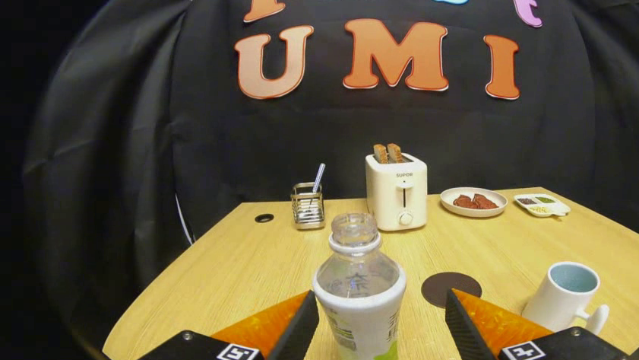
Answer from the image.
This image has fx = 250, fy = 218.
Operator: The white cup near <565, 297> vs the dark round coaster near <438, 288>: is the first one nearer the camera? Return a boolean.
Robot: True
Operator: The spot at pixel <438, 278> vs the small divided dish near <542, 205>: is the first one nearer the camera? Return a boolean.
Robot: True
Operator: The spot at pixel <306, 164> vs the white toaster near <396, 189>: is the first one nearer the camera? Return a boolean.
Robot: False
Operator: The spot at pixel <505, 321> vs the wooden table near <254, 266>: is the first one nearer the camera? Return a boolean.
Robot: True
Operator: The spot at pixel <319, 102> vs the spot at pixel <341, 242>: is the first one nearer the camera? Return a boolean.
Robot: False
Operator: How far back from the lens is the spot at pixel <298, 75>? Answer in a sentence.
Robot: The depth is 29.0 inches.
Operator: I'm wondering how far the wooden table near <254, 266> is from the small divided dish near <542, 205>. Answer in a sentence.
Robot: The distance is about 29.5 inches.
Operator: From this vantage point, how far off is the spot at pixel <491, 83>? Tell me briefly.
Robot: Maybe 25.8 inches.
